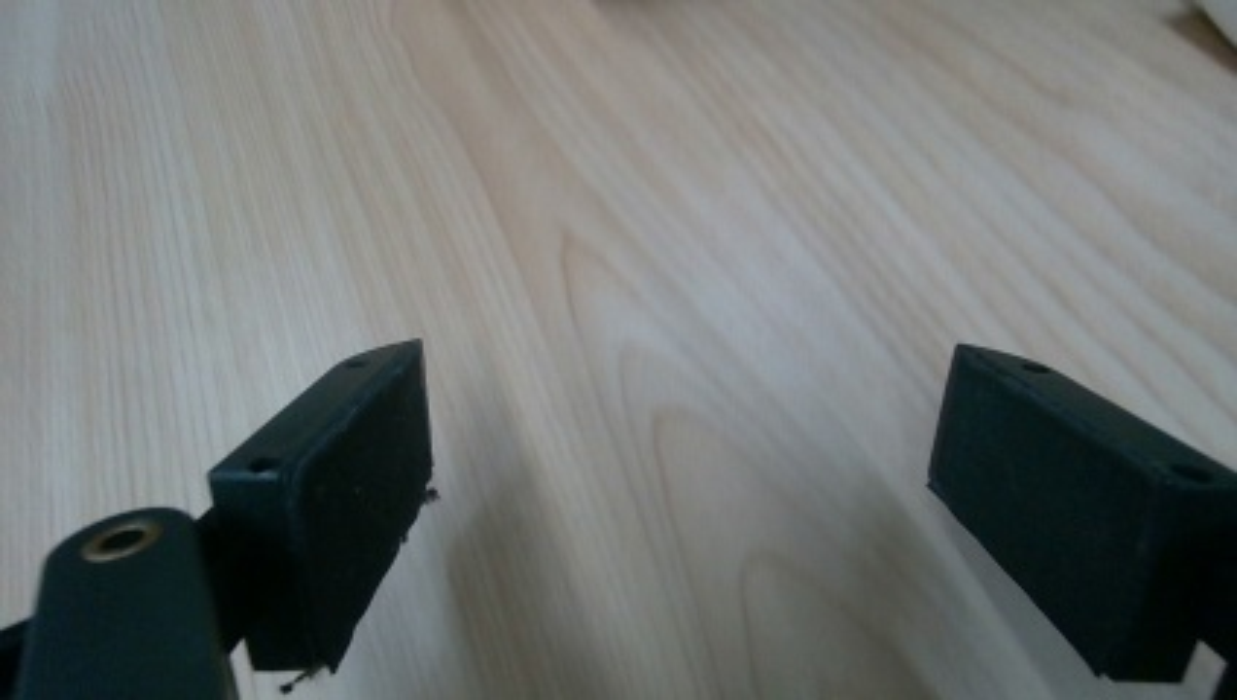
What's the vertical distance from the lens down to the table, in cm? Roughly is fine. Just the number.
11

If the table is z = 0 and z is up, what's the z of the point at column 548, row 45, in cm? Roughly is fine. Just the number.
0

